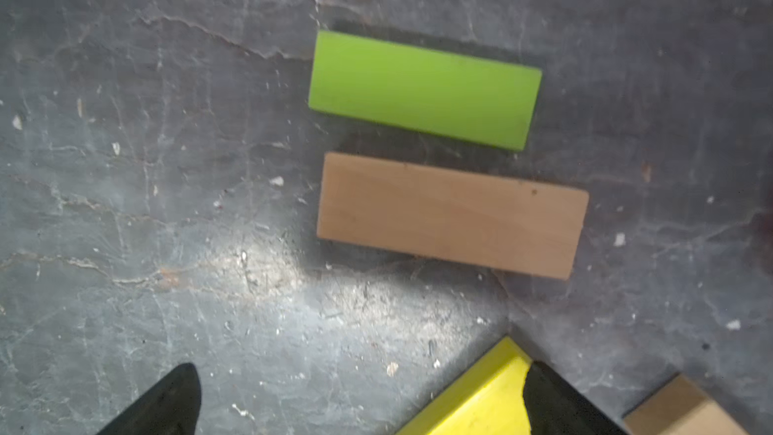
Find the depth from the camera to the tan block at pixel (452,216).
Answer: 11.9 centimetres
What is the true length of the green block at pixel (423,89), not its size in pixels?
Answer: 7.7 centimetres
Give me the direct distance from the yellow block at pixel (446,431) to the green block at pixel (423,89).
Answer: 12.4 centimetres
